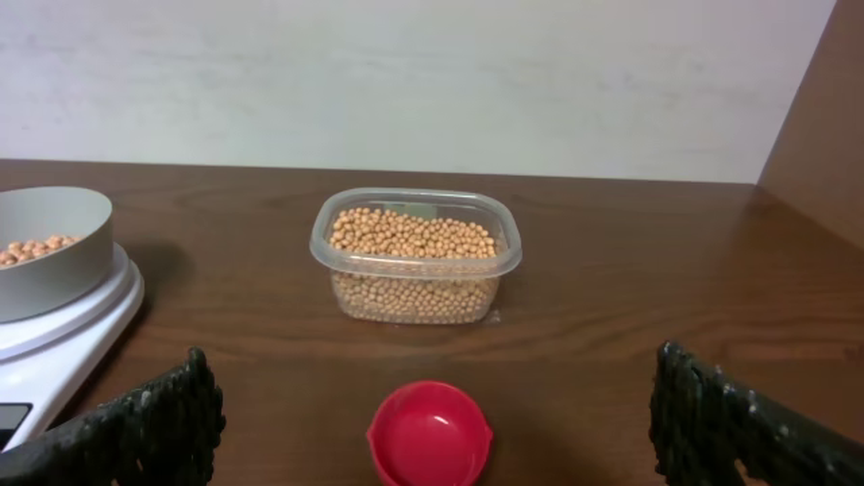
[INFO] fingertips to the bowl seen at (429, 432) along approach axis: 11 cm
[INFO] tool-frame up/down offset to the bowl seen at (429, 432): 13 cm down
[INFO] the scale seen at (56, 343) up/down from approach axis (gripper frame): 11 cm down
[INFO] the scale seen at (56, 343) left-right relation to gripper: Left
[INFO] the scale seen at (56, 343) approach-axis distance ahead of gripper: 16 cm
